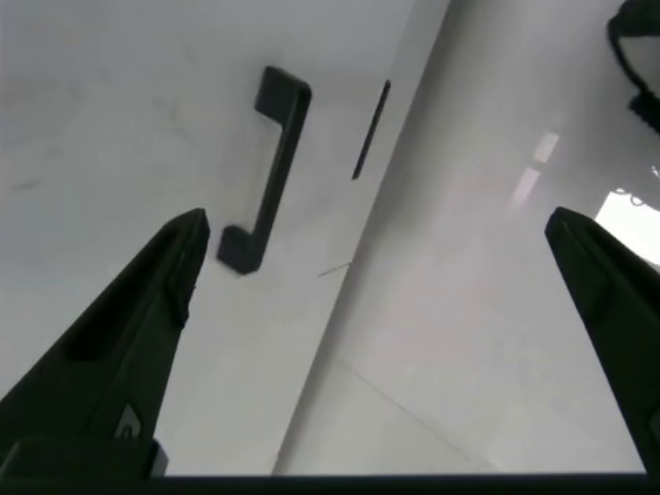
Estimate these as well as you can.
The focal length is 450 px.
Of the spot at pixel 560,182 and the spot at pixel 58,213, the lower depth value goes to the spot at pixel 58,213.
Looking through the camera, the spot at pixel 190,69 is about 25.0 cm away.
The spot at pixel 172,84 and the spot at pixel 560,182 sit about 45.3 cm from each other.
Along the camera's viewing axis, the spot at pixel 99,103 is 22.5 cm out.
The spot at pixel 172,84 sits 24.6 cm from the camera.
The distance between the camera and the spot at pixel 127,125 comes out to 24.0 cm.
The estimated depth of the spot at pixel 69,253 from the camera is 25.2 cm.
